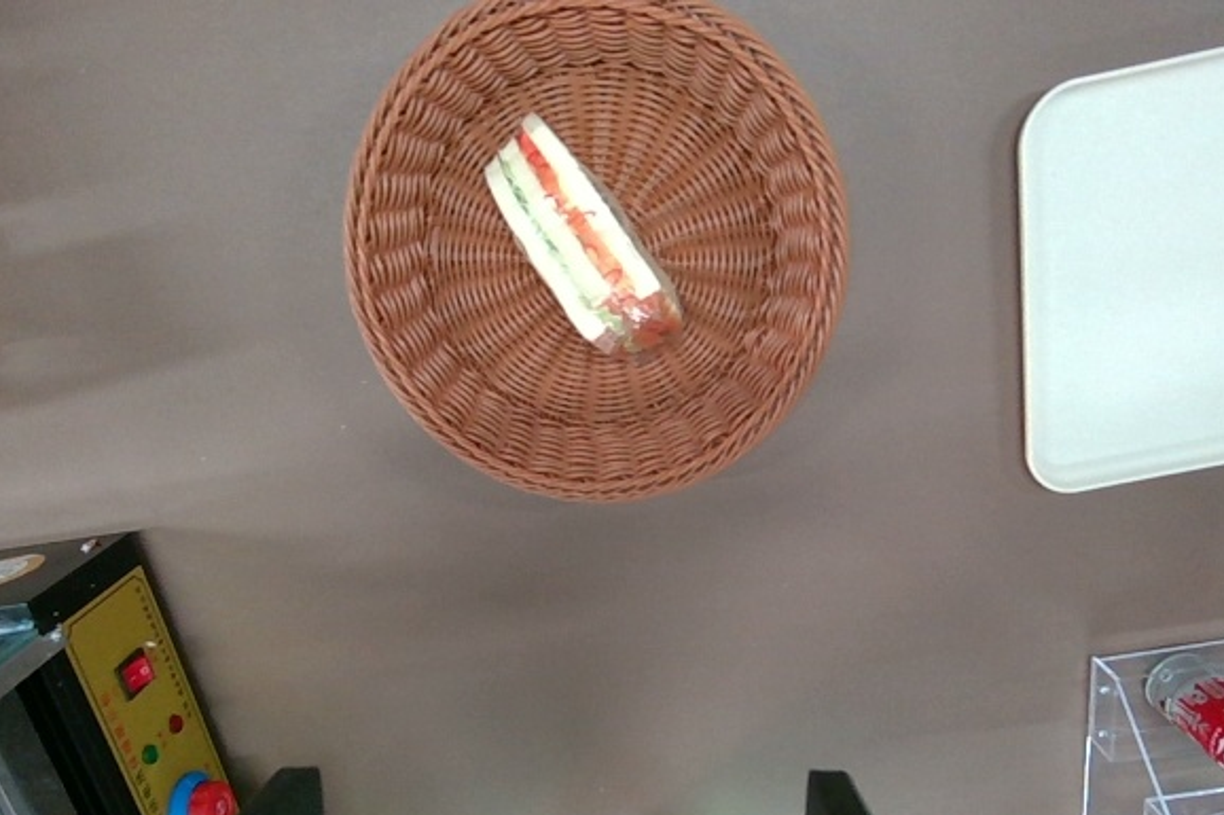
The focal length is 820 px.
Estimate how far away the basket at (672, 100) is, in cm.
47.4
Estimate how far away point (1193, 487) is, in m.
0.587
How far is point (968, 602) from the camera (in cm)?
61.9
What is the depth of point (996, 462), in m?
0.579
